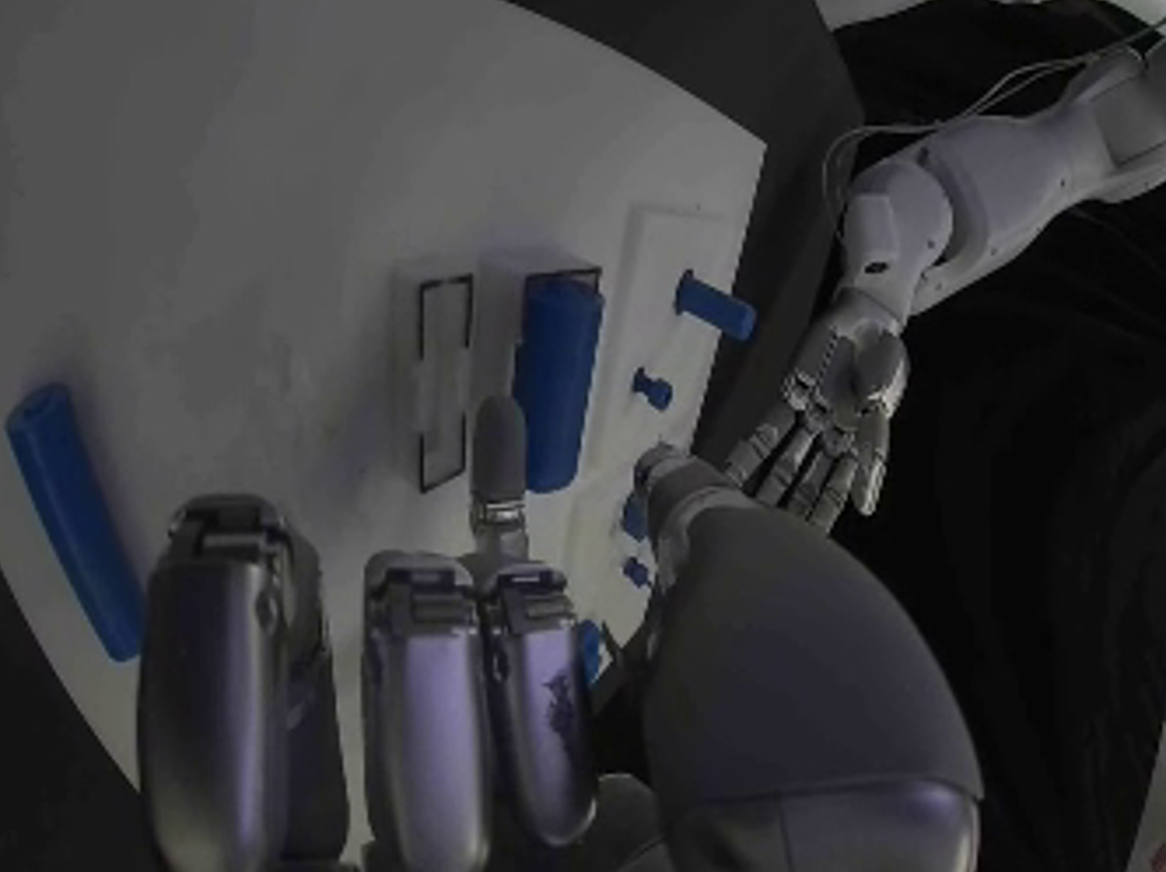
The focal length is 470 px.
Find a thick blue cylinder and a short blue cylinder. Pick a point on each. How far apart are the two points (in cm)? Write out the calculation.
Thick blue cylinder: pixel (561, 316), depth ≈ 15.6 cm
Short blue cylinder: pixel (698, 299), depth ≈ 25.4 cm
Difference across the image ≈ 8.0 cm
Depth difference = 25.4 - 15.6 = 9.8 cm
Distance = √(difference across the image² + depth difference²) = √(8.0² + 9.8²) = 12.7 cm
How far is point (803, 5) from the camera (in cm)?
26.1
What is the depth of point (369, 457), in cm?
14.7
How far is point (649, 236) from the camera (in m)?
0.224
